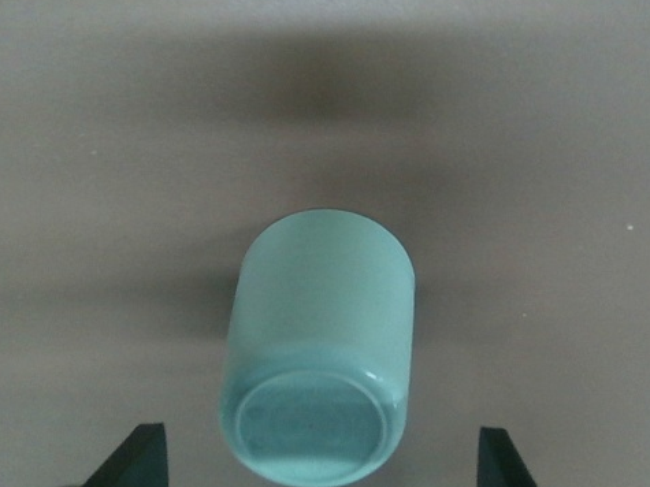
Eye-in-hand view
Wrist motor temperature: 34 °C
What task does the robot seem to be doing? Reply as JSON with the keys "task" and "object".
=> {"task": "reaching to grasp", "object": "cup"}
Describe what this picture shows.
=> A pale blue-green cup lies on its side on a plain grey-brown surface, with two dark gripper fingertips at the bottom edge of the view.
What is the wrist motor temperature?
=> 34 °C
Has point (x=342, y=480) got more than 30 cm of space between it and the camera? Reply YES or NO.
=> NO
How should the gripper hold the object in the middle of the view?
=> Gently, by its opposite sides
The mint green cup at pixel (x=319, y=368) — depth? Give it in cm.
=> 14.2
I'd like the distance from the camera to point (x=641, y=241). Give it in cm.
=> 21.3
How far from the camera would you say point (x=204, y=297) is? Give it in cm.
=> 23.2
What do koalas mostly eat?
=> Koalas mostly eat eucalyptus leaves.
